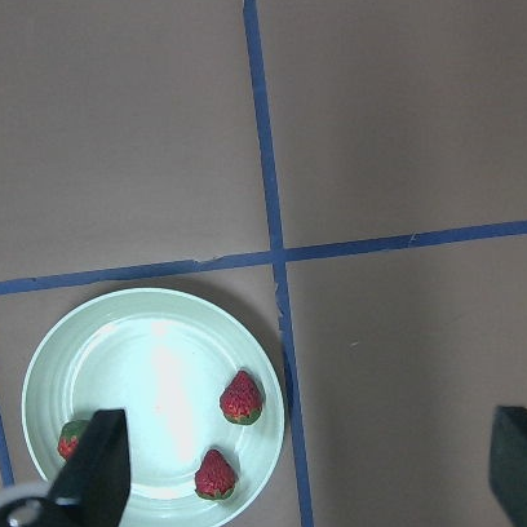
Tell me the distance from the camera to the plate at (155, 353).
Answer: 46.2 centimeters.
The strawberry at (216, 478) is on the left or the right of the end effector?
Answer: Hmm, left.
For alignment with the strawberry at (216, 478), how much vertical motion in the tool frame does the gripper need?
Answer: About 17.0 centimeters down.
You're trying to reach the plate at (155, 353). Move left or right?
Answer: The plate at (155, 353)? left.
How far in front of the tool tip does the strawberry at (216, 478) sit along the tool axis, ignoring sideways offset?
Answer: 26.6 centimeters ahead.
